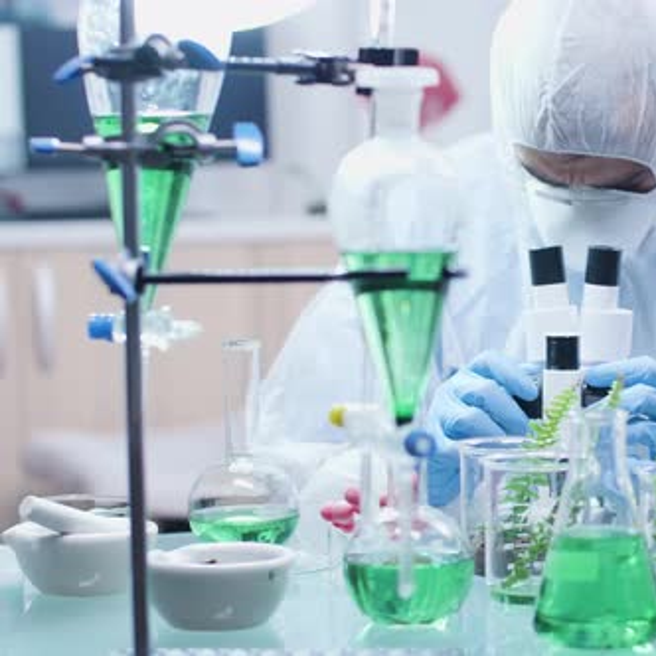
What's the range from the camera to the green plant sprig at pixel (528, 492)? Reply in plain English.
Relative to the camera, the green plant sprig at pixel (528, 492) sits at a depth of 167.0 cm.
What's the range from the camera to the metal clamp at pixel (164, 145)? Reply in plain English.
Relative to the camera, the metal clamp at pixel (164, 145) sits at a depth of 146.7 cm.
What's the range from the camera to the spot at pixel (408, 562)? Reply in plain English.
Relative to the camera, the spot at pixel (408, 562) sits at a depth of 151.9 cm.
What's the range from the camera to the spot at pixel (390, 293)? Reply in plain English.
Relative to the camera, the spot at pixel (390, 293) sits at a depth of 140.3 cm.
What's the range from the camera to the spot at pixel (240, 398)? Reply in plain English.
Relative to the camera, the spot at pixel (240, 398) sits at a depth of 179.3 cm.
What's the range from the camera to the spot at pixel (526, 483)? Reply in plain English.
Relative to the camera, the spot at pixel (526, 483) sits at a depth of 166.8 cm.
